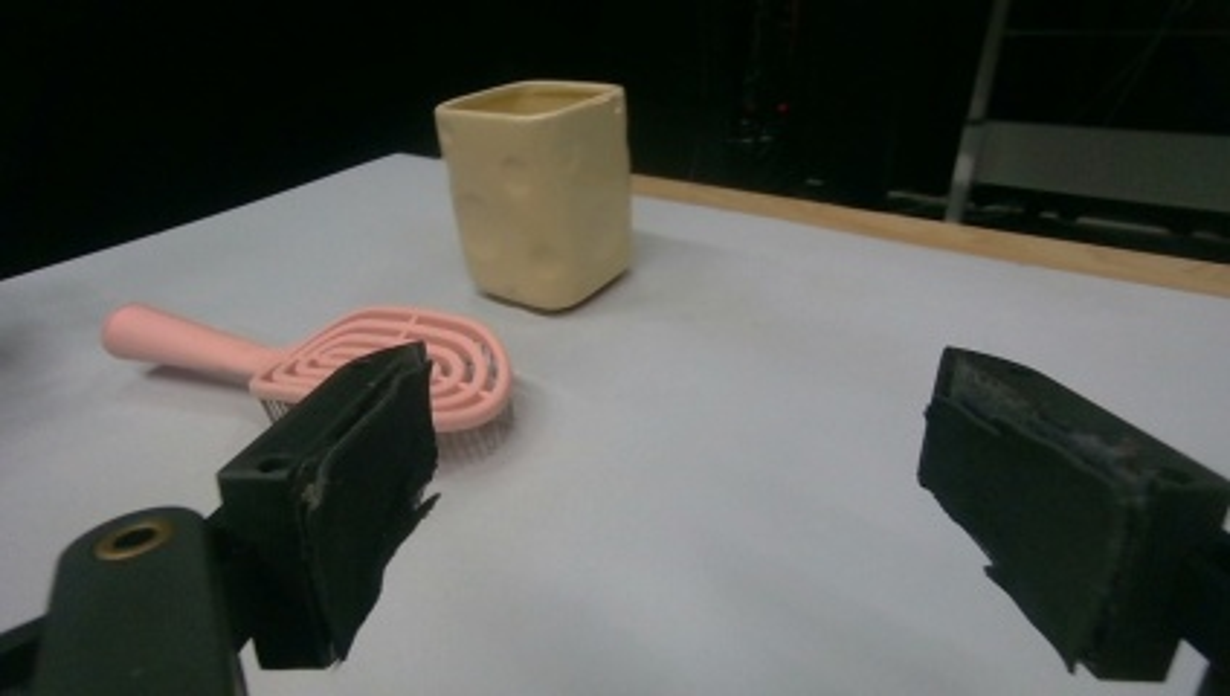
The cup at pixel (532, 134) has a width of 0.10m.
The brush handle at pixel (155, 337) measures 0.02m across.
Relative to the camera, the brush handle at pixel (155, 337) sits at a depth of 0.31m.
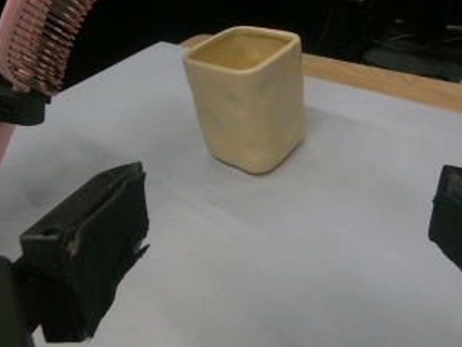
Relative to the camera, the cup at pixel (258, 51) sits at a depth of 0.32m.
